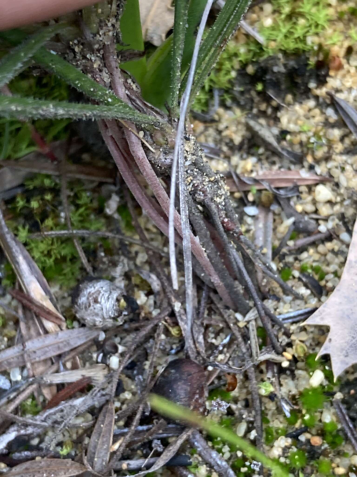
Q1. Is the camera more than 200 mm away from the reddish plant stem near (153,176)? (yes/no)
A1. No.

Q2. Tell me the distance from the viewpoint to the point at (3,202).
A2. 130 mm.

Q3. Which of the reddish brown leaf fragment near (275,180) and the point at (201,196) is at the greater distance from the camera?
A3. The reddish brown leaf fragment near (275,180).

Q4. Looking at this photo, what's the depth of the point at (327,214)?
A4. 135 mm.

